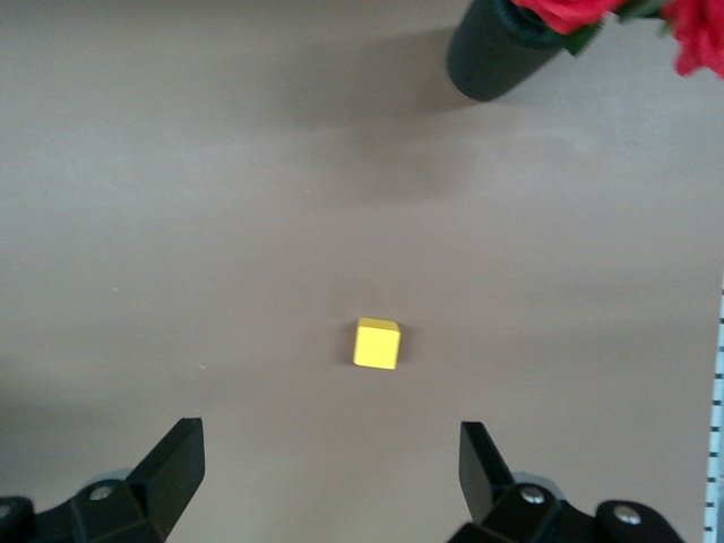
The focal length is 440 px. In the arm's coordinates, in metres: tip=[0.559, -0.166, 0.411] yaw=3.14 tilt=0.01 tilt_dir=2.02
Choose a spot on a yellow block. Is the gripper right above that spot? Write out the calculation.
Yellow block: at (376, 343)
Spot straight below the gripper: (352, 280)
Error right in the image ≈ 0.028 m
Error up in the image ≈ -0.071 m
Image right, in the arm's axes = (cos(yaw), sin(yaw)) = (cos(3.14), sin(3.14)) = (-1.000, 0.002)
Image up, in the arm's axes = (-sin(yaw), cos(yaw)) = (-0.002, -1.000)
Move = error right * image right + error up * image up = 0.028 * (-1.000, 0.002) + (-0.071) * (-0.002, -1.000) = (-0.028, 0.071) m
Goal = tip + move = (0.559, -0.166) + (-0.028, 0.071) = (0.531, -0.095) m
Distance to move = sqrt((-0.028)^2 + 0.071^2) = 0.076 m
Lined up (within 0.02 m)? 0.076 >= 0.02, so no
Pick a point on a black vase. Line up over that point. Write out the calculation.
Black vase: at (498, 51)
Spot straight below the gripper: (352, 280)
Error right in the image ≈ 0.138 m
Error up in the image ≈ 0.227 m
Image right, in the arm's axes = (cos(yaw), sin(yaw)) = (cos(3.14), sin(3.14)) = (-1.000, 0.002)
Image up, in the arm's axes = (-sin(yaw), cos(yaw)) = (-0.002, -1.000)
Move = error right * image right + error up * image up = 0.138 * (-1.000, 0.002) + 0.227 * (-0.002, -1.000) = (-0.138, -0.227) m
Goal = tip + move = (0.559, -0.166) + (-0.138, -0.227) = (0.421, -0.393) m
Distance to move = sqrt((-0.138)^2 + (-0.227)^2) = 0.266 m
Lined up before the move (within 0.02 m)? 0.266 >= 0.02, so no
